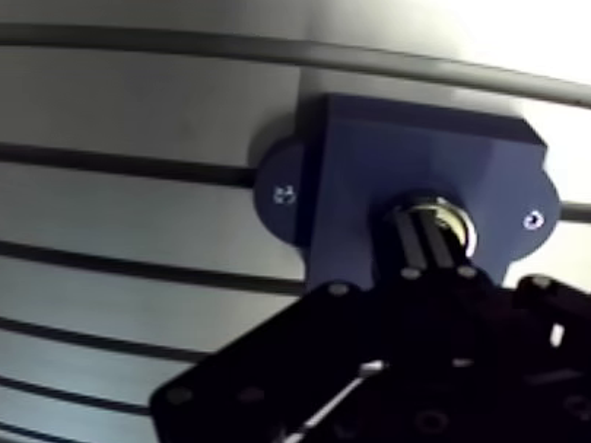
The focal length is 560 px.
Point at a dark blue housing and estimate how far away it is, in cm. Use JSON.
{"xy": [429, 171], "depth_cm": 18.0}
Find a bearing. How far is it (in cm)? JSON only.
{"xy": [445, 212], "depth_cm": 17.9}
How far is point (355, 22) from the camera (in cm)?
18.2
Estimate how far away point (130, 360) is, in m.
0.258
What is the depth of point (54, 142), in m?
0.203
